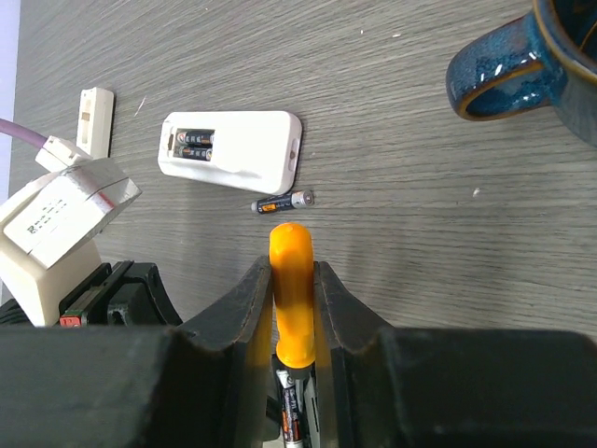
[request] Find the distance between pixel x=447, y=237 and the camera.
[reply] About 16.5 centimeters from the camera.
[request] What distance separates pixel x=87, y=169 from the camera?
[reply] It's 14.7 centimeters away.
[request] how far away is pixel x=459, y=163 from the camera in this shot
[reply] Close to 16.3 centimeters.
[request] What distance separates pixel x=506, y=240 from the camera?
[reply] 15.0 centimeters.
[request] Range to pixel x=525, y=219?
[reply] About 14.6 centimeters.
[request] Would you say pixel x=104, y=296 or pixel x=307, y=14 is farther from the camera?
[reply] Pixel x=307, y=14 sits farther back.
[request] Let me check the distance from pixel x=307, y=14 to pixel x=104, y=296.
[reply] Close to 19.4 centimeters.
